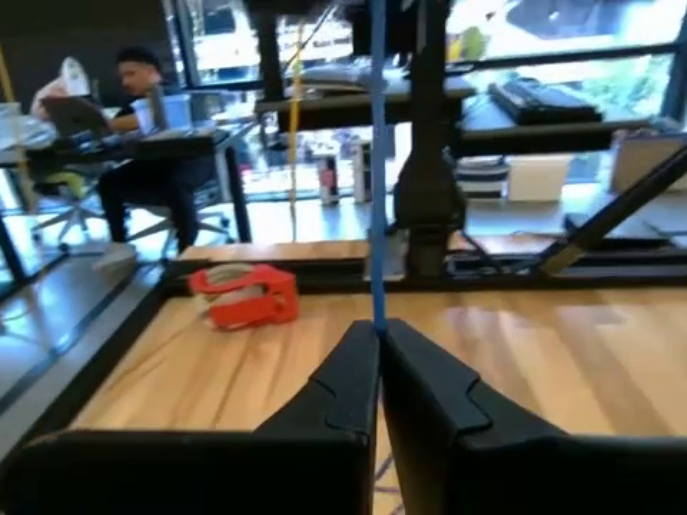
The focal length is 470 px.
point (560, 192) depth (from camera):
319.0 centimeters
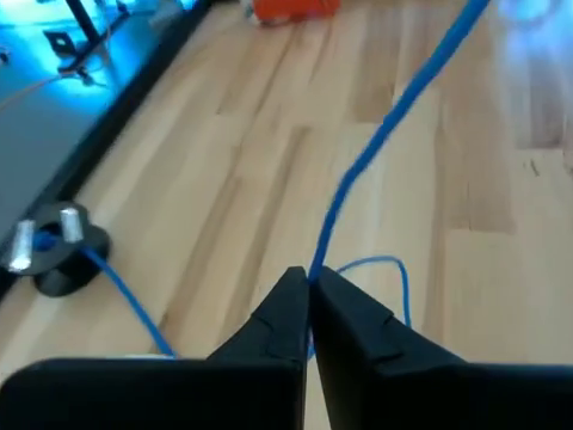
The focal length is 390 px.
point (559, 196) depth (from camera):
27.3 centimeters
